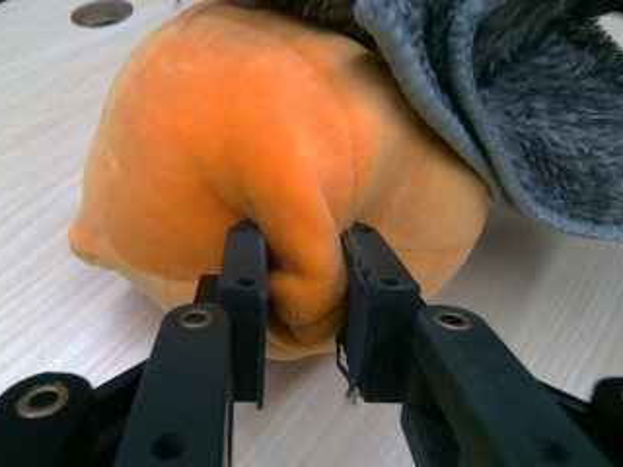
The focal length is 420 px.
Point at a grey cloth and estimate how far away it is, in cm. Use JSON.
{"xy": [530, 137], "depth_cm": 15.0}
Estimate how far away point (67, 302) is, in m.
0.18
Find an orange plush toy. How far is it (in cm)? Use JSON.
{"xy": [263, 131], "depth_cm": 8.6}
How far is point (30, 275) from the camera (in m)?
0.18
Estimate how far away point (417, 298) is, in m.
0.07
